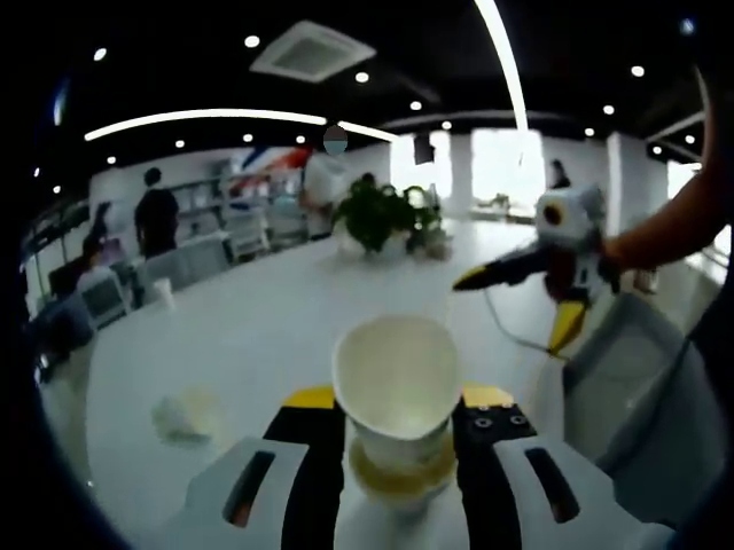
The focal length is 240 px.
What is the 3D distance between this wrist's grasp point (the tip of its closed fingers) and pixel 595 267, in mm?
234

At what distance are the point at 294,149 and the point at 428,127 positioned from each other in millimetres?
3270

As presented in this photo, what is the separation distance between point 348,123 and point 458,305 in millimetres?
5442

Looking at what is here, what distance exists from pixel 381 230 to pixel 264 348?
525 millimetres

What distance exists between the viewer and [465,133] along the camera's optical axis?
4496 mm

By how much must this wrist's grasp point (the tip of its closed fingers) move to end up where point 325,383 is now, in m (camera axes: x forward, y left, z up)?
(0.198, 0.093, -0.097)

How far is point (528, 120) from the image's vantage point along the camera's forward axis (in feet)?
11.90

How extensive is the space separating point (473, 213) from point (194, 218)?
192.65 inches

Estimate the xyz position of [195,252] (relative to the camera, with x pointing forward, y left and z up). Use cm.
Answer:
(79.4, 84.3, 12.4)

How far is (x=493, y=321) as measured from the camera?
1.493ft

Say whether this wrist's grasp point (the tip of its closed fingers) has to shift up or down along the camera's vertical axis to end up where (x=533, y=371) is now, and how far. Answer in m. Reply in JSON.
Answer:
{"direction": "down", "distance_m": 0.086}

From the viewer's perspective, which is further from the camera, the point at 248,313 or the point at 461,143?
the point at 461,143

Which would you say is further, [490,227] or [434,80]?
[434,80]

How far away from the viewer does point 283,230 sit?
2.33 metres

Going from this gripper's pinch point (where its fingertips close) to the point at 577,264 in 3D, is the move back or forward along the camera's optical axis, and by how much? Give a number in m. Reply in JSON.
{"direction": "forward", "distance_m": 0.079}

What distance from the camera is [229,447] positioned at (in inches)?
7.68

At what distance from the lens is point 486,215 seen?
3.19 metres

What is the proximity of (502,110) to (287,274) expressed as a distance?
178.54 inches

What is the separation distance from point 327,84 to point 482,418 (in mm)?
4133

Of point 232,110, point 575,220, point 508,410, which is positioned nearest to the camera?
point 508,410

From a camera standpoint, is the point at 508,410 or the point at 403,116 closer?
the point at 508,410

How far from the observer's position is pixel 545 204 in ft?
0.74

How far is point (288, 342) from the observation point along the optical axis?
1.385 ft

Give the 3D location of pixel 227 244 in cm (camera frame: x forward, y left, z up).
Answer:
(224.4, 181.7, 41.0)

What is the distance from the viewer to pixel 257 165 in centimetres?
434.4

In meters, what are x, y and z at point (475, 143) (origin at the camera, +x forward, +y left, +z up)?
(4.468, -1.829, 2.995)

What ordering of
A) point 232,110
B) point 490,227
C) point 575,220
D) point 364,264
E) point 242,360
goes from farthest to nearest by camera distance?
1. point 232,110
2. point 490,227
3. point 364,264
4. point 242,360
5. point 575,220
